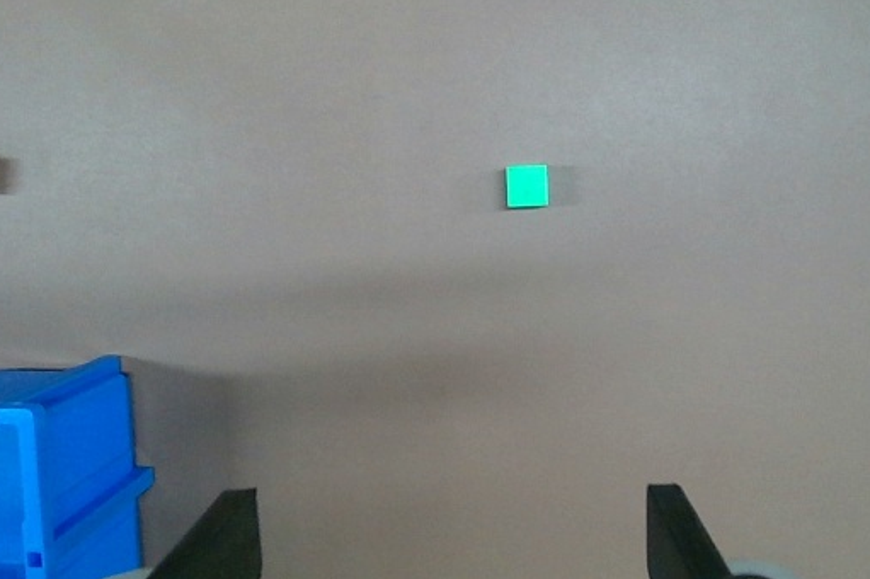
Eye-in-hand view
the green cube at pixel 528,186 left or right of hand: right
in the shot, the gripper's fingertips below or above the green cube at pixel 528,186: below
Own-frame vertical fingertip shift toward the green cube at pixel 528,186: up
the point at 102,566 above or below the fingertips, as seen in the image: below
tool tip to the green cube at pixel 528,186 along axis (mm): 417
